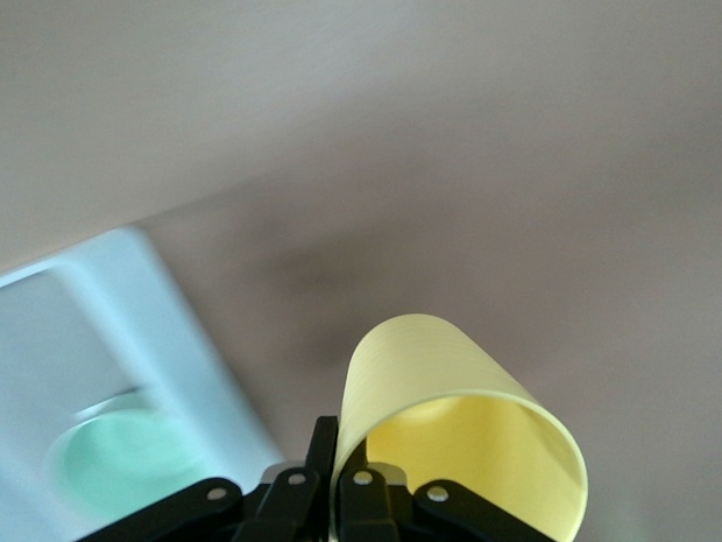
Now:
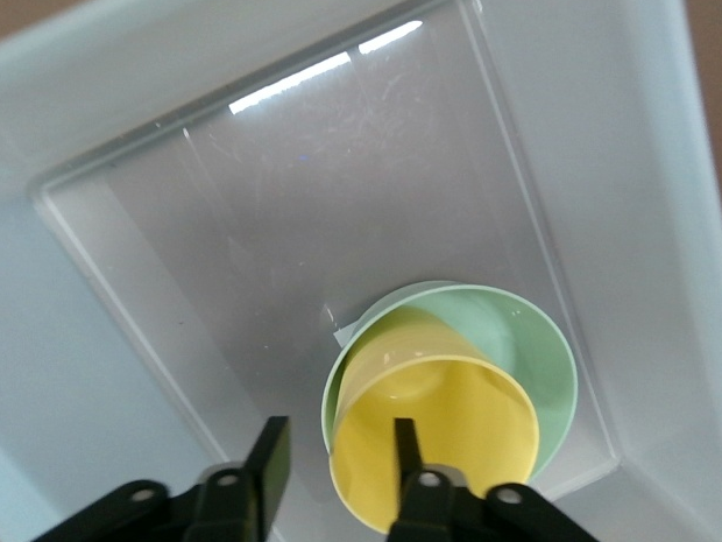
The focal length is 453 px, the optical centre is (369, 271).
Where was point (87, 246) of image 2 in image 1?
out of view
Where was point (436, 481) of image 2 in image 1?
on the gripper
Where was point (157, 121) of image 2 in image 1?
out of view
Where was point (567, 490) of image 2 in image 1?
hidden
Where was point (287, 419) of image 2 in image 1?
on the gripper
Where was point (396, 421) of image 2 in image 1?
on the gripper
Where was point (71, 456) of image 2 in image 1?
out of view
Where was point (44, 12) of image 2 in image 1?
out of view
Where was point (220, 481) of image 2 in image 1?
on the gripper
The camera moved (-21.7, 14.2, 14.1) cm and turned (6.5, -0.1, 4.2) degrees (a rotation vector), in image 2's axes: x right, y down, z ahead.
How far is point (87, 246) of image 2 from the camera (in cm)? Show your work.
Same point in image 1: out of view, so can't triangulate
Estimated depth ≈ 20.9 cm
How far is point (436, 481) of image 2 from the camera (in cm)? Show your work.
Same point in image 1: it moves with the camera, so can't triangulate
Estimated depth ≈ 11.6 cm
